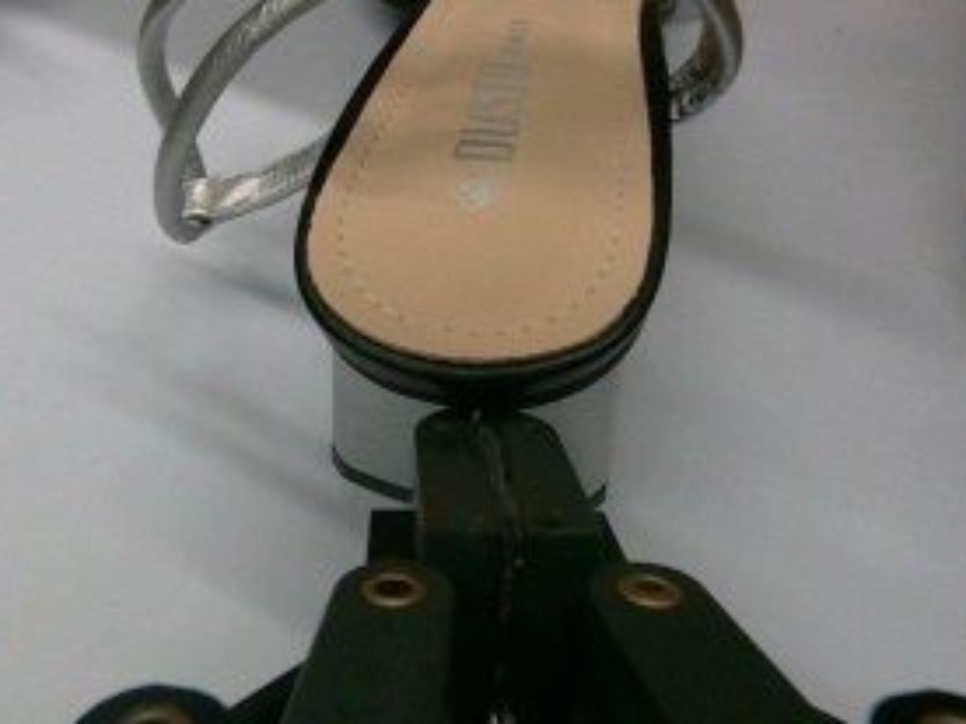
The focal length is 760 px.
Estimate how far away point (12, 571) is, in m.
0.15
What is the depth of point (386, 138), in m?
0.12
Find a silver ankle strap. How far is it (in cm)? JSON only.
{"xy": [204, 201], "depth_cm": 17.1}
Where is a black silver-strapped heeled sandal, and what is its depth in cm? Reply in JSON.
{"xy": [488, 169], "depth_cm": 11.0}
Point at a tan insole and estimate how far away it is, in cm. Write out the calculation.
Location: (477, 250)
Edge pixels: (327, 181), (649, 181)
Span in the image = 649 - 327 = 322 px
Real span ~ 4.6 cm
Depth = focal length * real span / span in the image = 760 * 4.6 / 322 = 10.9 cm
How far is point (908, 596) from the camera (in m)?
0.14
